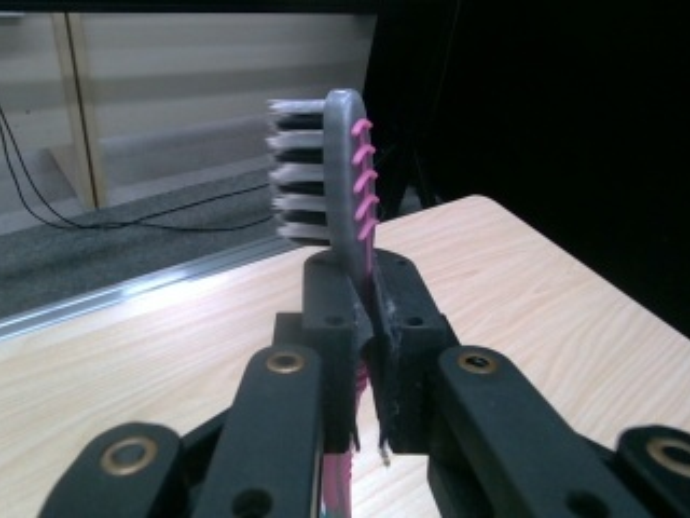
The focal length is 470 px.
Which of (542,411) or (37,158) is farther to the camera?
(37,158)

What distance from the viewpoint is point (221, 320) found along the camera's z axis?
16.15 inches

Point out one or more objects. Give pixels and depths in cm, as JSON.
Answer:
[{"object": "toothbrush", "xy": [341, 180], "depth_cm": 8.6}]

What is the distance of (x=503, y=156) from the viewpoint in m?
1.335

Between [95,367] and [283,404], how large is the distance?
0.347 metres

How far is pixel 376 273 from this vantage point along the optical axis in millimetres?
99

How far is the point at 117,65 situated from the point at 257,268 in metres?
1.094

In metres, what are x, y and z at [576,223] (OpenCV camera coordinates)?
(0.566, -0.087, 1.188)

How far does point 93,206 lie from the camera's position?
56.95 inches

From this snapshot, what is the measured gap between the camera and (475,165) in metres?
1.431

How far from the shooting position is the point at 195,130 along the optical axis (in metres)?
1.778

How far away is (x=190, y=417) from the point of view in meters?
0.338

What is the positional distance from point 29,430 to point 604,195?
117.5 cm

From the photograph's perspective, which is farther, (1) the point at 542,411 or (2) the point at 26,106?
(2) the point at 26,106

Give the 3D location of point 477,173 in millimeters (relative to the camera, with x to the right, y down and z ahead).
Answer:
(393, -255, 1431)

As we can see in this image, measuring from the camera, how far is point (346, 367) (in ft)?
0.256

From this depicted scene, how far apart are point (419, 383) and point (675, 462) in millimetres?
36

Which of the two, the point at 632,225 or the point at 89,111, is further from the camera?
the point at 89,111
